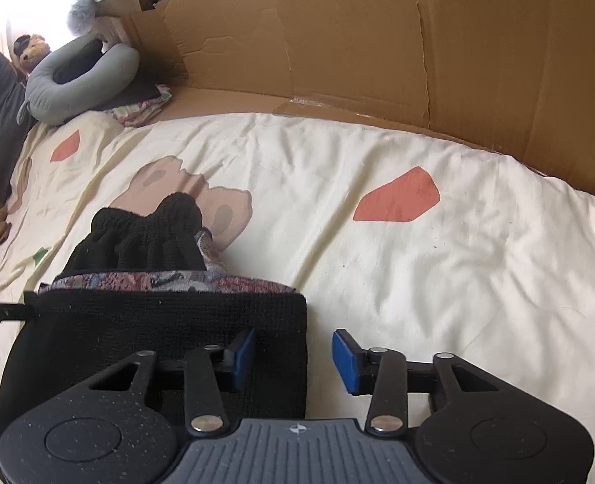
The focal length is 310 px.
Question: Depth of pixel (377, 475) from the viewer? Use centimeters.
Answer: 3.9 centimeters

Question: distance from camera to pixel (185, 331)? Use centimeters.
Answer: 13.5 centimeters

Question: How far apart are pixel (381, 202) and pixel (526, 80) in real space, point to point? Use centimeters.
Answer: 18.6 centimeters

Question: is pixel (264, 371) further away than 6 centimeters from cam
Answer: yes

